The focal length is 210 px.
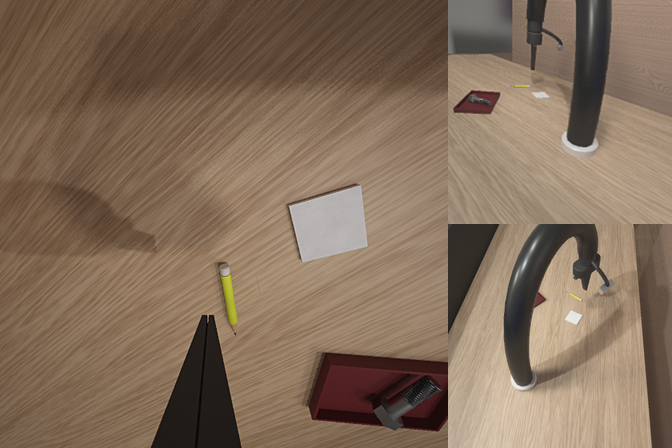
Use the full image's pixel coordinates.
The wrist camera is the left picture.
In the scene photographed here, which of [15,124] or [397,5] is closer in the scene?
[397,5]

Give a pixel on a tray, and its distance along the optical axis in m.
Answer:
[367,385], 0.247 m

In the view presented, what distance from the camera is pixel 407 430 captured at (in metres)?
0.278

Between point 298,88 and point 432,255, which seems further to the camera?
point 432,255

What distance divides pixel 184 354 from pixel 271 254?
16.5cm

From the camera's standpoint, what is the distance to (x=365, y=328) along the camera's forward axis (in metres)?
0.219

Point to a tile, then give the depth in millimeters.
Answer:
[329, 223], 175 millimeters

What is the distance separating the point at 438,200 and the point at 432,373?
18.8cm

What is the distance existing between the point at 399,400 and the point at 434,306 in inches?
4.76

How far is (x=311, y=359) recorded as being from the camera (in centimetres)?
24.0

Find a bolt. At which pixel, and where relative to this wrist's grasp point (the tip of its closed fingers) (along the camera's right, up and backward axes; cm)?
(404, 402), offset (20.6, -13.5, -10.4)

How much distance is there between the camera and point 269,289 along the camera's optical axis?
0.682ft

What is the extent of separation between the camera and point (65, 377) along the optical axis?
0.910ft

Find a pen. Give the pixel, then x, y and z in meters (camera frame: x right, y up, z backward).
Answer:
[229,296], at (0.005, -0.070, -0.202)

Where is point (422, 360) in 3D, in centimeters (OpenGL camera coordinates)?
(21.9, -15.1, -23.0)

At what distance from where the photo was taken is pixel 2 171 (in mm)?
178

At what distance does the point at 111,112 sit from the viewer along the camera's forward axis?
0.157 meters

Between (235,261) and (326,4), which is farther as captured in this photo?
(235,261)

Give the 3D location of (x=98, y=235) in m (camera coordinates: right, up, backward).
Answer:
(-0.118, -0.011, -0.196)

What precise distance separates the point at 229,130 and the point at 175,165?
0.051 metres

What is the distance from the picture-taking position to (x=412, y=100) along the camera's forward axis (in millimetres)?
143
